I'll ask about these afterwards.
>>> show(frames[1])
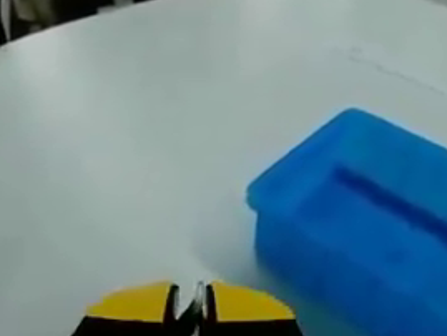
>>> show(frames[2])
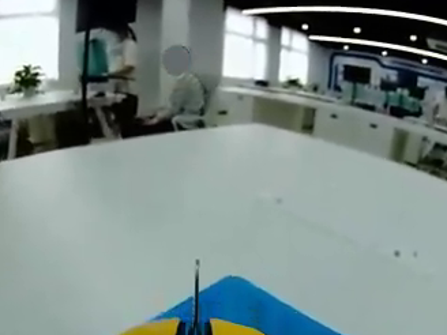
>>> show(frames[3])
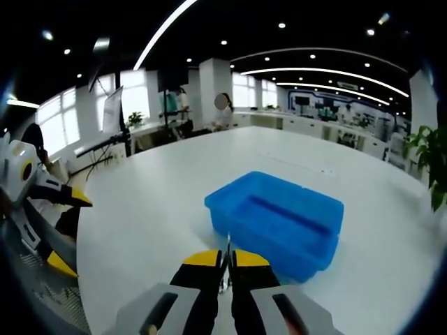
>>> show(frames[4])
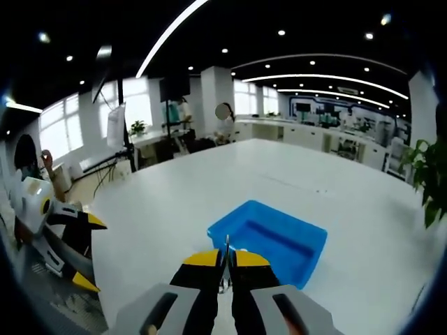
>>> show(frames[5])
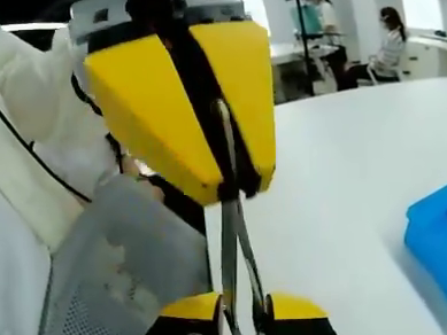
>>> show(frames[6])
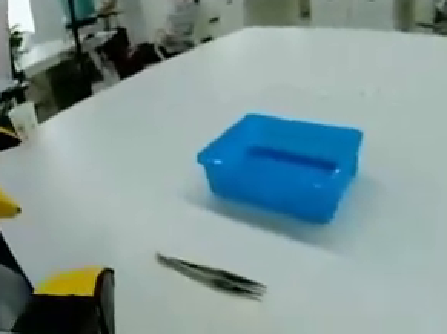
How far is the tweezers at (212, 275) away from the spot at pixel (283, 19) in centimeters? Somewhere around 383.5 cm.
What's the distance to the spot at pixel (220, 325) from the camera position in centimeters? Close to 25.4 cm.
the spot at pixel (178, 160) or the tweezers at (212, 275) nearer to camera That would be the tweezers at (212, 275).
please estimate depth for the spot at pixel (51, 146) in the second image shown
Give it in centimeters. It's 243.0 cm away.
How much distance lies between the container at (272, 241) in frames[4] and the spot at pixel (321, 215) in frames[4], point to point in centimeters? Estimated: 15.7 cm.
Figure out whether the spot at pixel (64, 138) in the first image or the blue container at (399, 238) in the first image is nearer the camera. The blue container at (399, 238) in the first image is in front.
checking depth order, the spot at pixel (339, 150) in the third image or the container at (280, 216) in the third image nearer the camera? The container at (280, 216) in the third image is the nearer one.
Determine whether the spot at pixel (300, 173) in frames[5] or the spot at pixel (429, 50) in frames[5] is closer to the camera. The spot at pixel (300, 173) in frames[5] is closer.
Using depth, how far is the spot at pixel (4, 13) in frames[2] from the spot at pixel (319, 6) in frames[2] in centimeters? Roughly 508.3 cm.
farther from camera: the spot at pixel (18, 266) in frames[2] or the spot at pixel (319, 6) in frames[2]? That's the spot at pixel (319, 6) in frames[2].
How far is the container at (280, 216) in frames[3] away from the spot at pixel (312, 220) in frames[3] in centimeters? I'd say 5.5 cm.
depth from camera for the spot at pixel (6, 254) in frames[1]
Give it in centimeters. About 20.1 cm.
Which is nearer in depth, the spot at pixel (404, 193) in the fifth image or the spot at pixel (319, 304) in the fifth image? The spot at pixel (319, 304) in the fifth image is in front.
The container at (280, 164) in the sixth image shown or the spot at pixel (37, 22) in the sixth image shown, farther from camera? The spot at pixel (37, 22) in the sixth image shown is the more distant one.
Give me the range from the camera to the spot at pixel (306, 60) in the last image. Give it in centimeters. It's 77.1 cm away.
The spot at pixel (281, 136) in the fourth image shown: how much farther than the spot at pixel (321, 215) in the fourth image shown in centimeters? Depth difference is 345.8 cm.
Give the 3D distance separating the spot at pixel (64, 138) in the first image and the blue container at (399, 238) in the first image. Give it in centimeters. Looks like 29.1 cm.
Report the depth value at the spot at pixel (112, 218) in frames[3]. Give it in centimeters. Looks like 22.4 cm.
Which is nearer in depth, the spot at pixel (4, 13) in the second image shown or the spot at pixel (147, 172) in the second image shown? I'd say the spot at pixel (147, 172) in the second image shown.
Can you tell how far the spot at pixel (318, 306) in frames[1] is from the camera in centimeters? I'd estimate 18.2 cm.
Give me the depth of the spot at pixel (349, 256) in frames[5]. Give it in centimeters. It's roughly 24.8 cm from the lens.
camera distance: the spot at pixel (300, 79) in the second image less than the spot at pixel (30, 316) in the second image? Nope.
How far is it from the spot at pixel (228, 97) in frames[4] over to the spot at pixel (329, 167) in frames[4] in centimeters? About 433.9 cm, straight-line.
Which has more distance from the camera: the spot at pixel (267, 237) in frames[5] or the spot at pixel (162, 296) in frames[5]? Probably the spot at pixel (267, 237) in frames[5].
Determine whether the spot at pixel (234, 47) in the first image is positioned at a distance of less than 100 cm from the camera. Yep.
